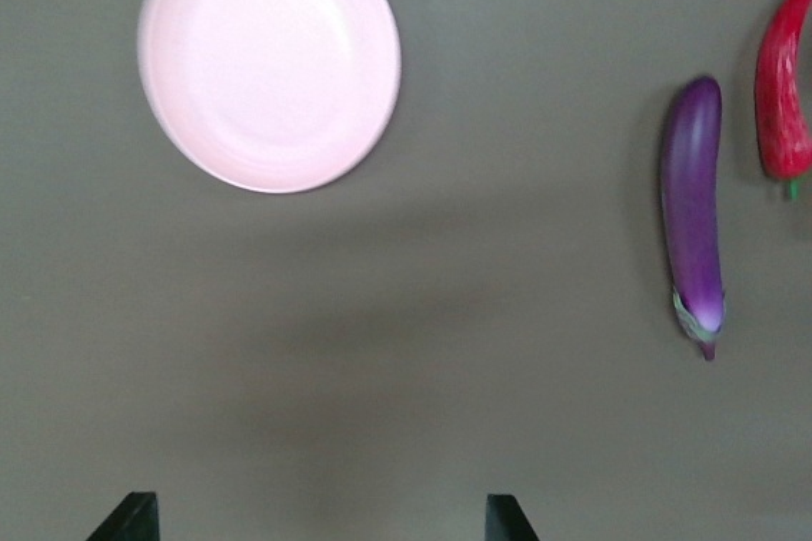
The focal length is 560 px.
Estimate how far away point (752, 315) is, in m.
0.507
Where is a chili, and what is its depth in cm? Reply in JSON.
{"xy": [786, 92], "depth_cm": 43.1}
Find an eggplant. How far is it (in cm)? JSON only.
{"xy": [694, 211], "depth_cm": 45.5}
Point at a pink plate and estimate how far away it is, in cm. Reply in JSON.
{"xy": [269, 65], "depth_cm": 43.4}
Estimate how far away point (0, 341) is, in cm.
51.2
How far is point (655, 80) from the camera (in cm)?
44.3
